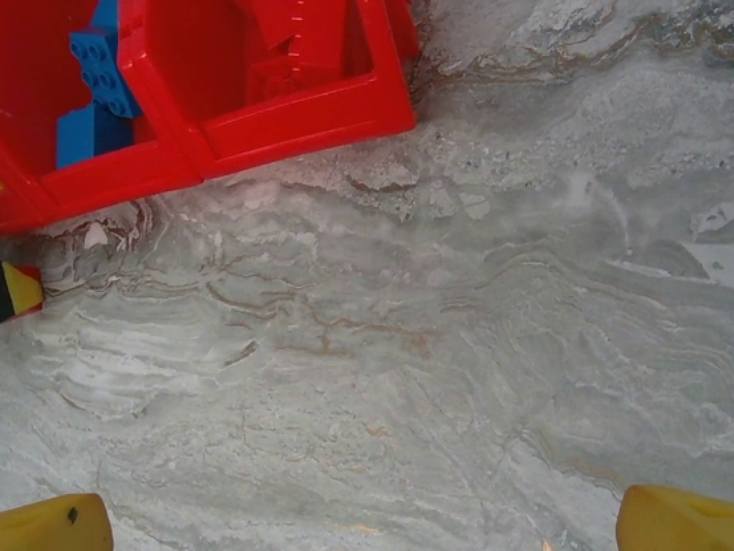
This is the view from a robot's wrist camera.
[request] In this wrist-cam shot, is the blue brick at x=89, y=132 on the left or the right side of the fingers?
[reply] left
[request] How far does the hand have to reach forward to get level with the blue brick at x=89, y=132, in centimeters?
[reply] 26.4
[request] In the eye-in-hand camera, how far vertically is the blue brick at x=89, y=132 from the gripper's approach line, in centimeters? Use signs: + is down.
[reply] -4.2
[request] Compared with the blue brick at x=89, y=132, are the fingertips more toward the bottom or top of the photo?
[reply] bottom
